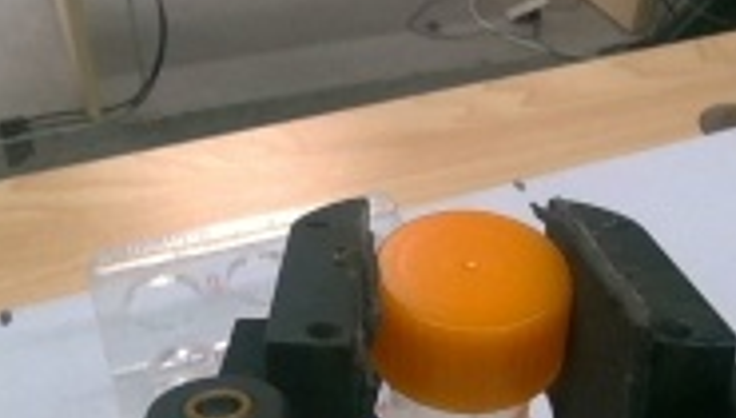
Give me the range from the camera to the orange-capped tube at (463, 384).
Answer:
Approximately 94 millimeters.
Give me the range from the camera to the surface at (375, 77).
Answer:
Approximately 1701 millimeters.
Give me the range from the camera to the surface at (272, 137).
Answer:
Approximately 405 millimeters.
